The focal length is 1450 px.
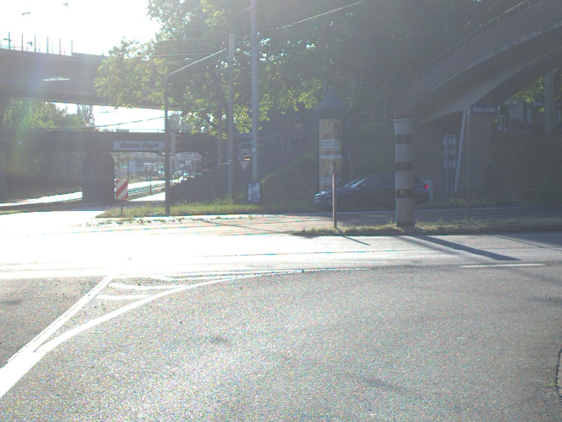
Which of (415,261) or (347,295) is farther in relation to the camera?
(415,261)

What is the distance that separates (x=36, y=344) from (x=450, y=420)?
4852 mm

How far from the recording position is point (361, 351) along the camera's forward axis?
12.4 meters

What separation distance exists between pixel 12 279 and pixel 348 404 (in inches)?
433

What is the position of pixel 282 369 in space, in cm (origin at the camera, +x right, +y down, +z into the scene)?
(2, 120, 1111)

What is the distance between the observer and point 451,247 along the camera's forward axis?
27.1 m

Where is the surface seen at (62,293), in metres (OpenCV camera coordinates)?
(-2.69, 1.00, 17.85)

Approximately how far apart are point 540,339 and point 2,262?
12217mm

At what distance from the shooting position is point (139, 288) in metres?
18.5

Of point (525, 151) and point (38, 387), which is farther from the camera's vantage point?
point (525, 151)

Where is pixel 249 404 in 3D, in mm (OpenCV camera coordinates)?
(-206, 1256, 9530)

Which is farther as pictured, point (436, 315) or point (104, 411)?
point (436, 315)

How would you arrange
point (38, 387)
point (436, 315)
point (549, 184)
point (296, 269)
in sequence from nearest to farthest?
1. point (38, 387)
2. point (436, 315)
3. point (296, 269)
4. point (549, 184)

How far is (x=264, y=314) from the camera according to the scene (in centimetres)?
1533

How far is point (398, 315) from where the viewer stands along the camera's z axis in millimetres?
15430

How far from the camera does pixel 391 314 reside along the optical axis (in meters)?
15.4

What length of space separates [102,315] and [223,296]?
248 centimetres

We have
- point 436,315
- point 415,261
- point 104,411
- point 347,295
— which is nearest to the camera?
point 104,411

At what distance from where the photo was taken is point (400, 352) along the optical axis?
1239cm

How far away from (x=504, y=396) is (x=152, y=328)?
475 cm

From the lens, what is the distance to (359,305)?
16349 mm

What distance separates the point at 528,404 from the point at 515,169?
6571 cm

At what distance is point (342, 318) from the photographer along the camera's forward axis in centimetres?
1503
